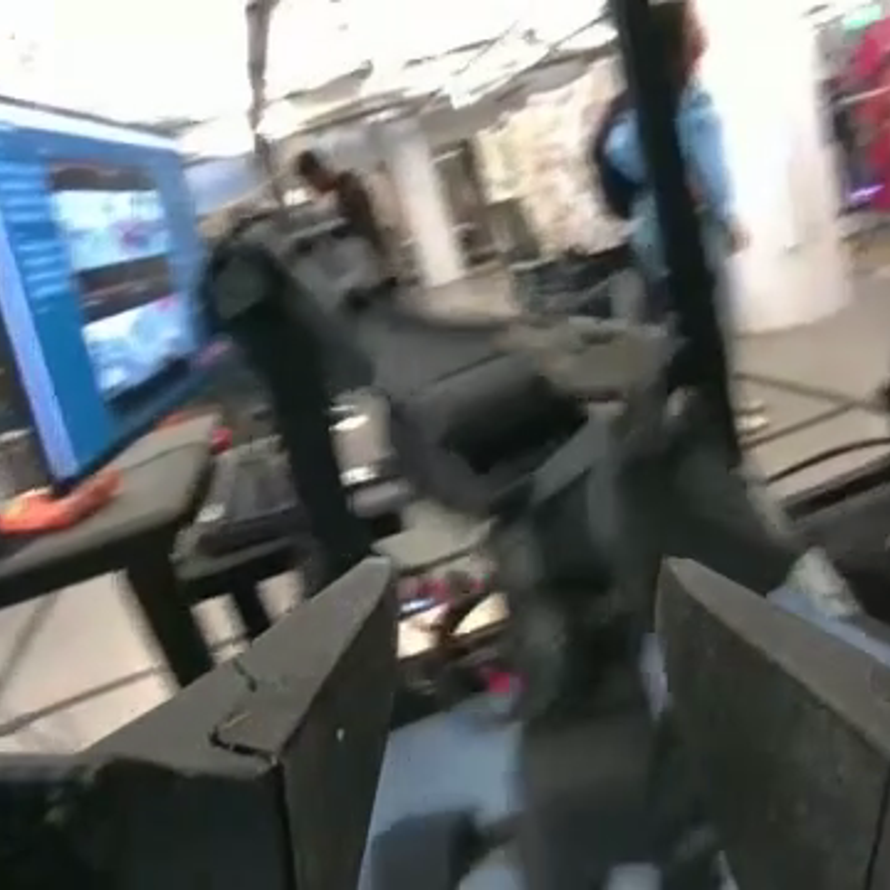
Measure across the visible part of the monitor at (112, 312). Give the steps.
Real size ≈ 40.0 cm
Edge pixels: (49, 112), (147, 423)
Size in pixels = sqrt((147 - 49)^2 + (423 - 112)^2) = 326 px
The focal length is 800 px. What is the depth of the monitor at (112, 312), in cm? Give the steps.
Depth = focal length * real size / size in pixels = 800 * 40.0 / 326 = 98.2 cm
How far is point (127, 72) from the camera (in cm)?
422.3
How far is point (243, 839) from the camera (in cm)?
5.2
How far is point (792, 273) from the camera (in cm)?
424.9
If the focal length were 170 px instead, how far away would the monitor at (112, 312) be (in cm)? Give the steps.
Depth = focal length * real size / size in pixels = 170 * 40.0 / 326 = 20.9 cm
